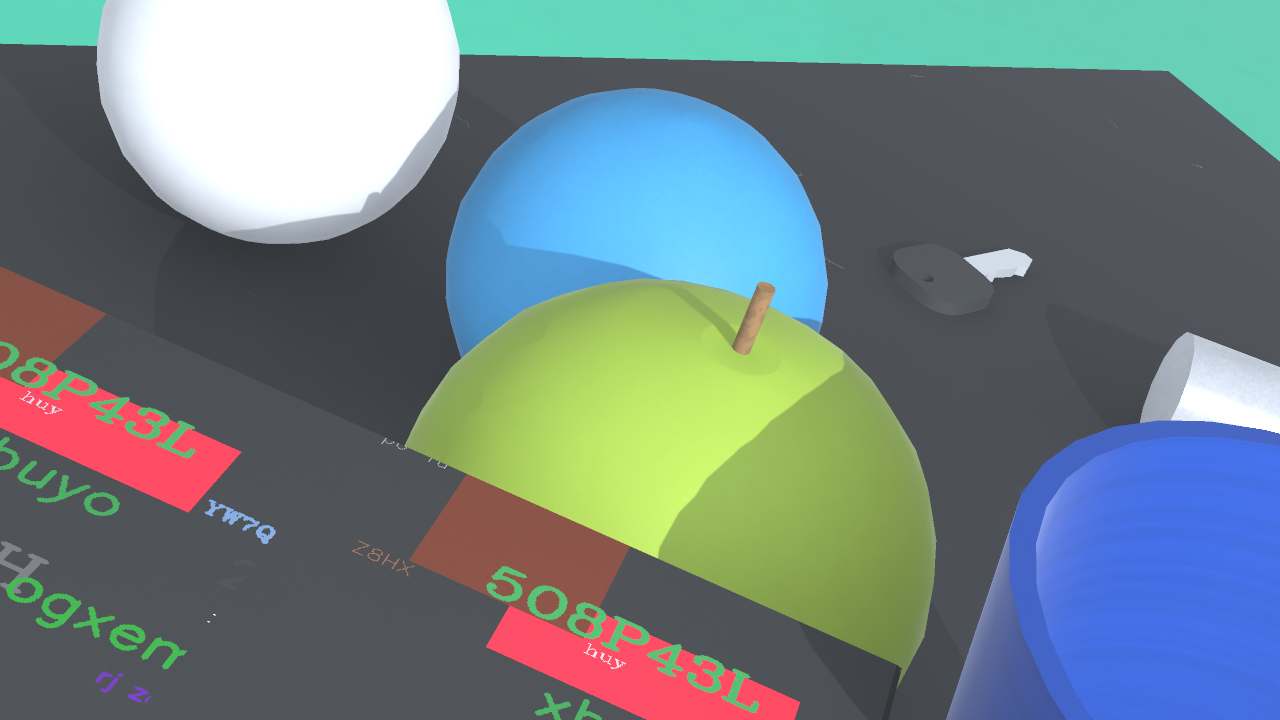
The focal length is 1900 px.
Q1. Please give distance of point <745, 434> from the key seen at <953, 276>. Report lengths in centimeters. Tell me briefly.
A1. Approximately 20.5 cm.

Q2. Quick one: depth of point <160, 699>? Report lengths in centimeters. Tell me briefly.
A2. About 17.4 cm.

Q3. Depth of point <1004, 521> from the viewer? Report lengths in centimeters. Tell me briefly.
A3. I'd say 36.8 cm.

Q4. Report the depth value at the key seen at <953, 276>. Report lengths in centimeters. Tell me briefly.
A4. Roughly 43.4 cm from the viewpoint.

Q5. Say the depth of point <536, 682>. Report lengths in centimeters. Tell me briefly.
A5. It's about 19.0 cm away.

